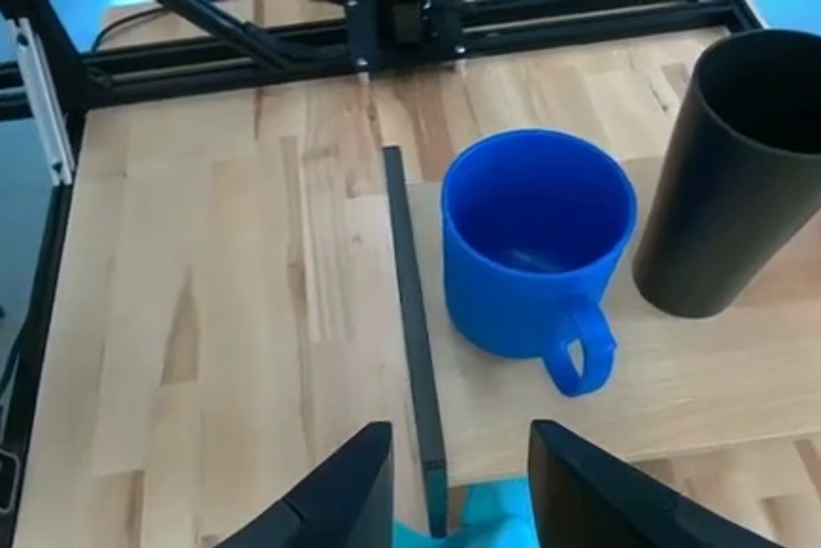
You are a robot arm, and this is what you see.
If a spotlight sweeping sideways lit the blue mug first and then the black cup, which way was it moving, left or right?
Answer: Right
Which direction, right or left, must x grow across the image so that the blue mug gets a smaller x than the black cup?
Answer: Right
